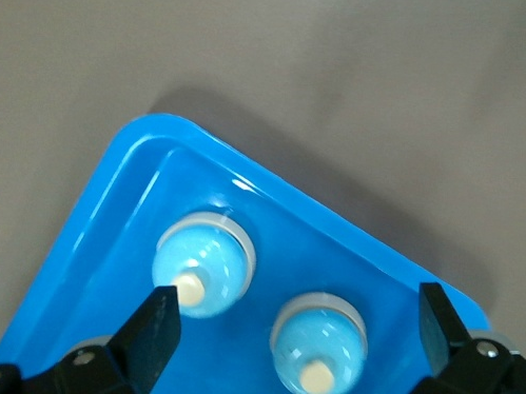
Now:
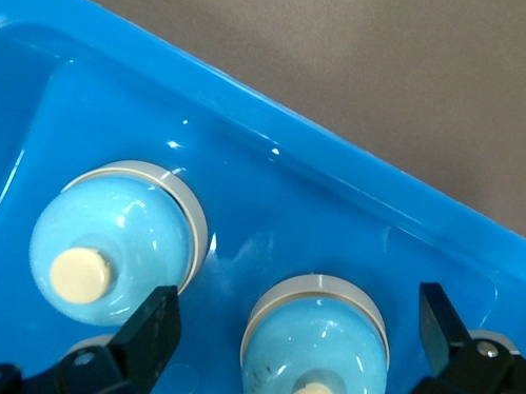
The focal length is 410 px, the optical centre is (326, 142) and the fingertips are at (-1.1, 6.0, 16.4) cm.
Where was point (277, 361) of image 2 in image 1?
[296, 346]
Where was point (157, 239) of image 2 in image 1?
[229, 267]
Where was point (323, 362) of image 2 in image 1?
[324, 350]
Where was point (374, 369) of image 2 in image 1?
[356, 357]
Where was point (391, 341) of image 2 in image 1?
[369, 339]
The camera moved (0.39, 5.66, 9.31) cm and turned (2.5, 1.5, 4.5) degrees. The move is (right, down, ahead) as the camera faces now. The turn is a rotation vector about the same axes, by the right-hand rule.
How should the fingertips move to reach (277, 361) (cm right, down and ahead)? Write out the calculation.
In image 1: (296, 346)
Lens distortion: small
Corrected for the turn = (296, 346) rotated by (-2.5, -1.5, -4.5) degrees = (302, 371)
Shift in x = 302 − 277 = 25 px
Pixels from centre = 302 − 326 = -24 px
Depth = (focal length × move right − pixels from centre × move ahead) / shift = (410 × 0.39 − (-24) × 9.31) / 25 = (159.9 − (-223.44)) / 25 = 383.34 / 25 = 15.3 cm
Right of the camera = (x − centre x) × depth / focal length = (277 − 326) × 15.3 / 410 = -1.8 cm
Down from the camera = (y − centre y) × depth / focal length = (361 − 142) × 15.3 / 410 = 8.2 cm
From the fingertips = (right, down, depth) − fingertips = (-1.8, 8.2, 15.3) − (-1.1, 6.0, 16.4) = (-0.7, 2.2, -1.1) cm
Between the fingers? no
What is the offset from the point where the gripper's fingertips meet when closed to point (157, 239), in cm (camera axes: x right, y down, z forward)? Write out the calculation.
In image 1: (229, 267)
Lens distortion: small
Corrected for the turn = (229, 267) rotated by (-2.5, -1.5, -4.5) degrees = (227, 296)
Shift in x = 227 − 157 = 70 px
Pixels from centre = 227 − 326 = -99 px
Depth = (focal length × move right − pixels from centre × move ahead) / shift = (410 × 0.39 − (-99) × 9.31) / 70 = (159.9 − (-921.69)) / 70 = 1081.59 / 70 = 15.5 cm
Right of the camera = (x − centre x) × depth / focal length = (157 − 326) × 15.5 / 410 = -6.4 cm
Down from the camera = (y − centre y) × depth / focal length = (239 − 142) × 15.5 / 410 = 3.7 cm
From the fingertips = (right, down, depth) − fingertips = (-6.4, 3.7, 15.5) − (-1.1, 6.0, 16.4) = (-5.3, -2.3, -0.9) cm
Between the fingers? no
